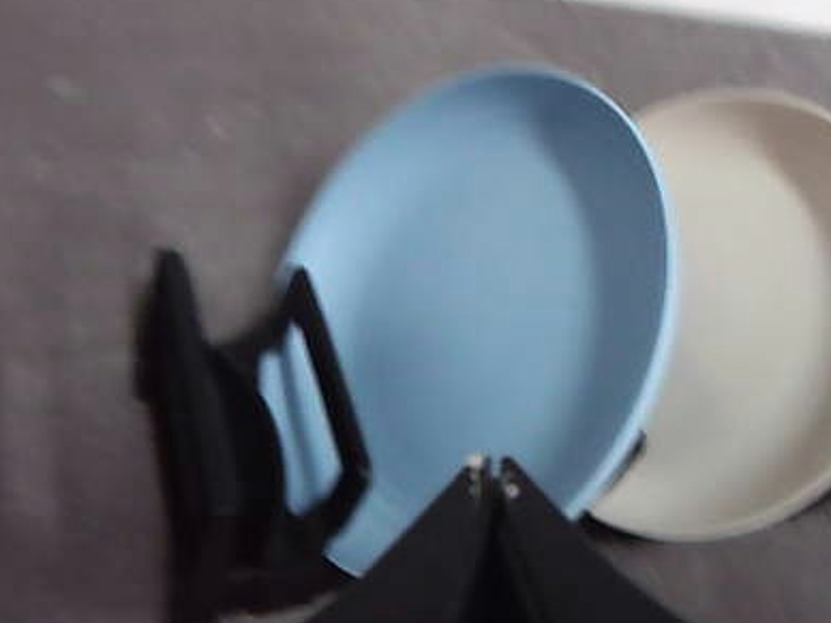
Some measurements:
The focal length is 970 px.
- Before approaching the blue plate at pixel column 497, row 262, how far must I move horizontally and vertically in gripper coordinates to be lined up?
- 2mm to the right and 53mm down.
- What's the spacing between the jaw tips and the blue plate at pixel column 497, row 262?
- 261mm.
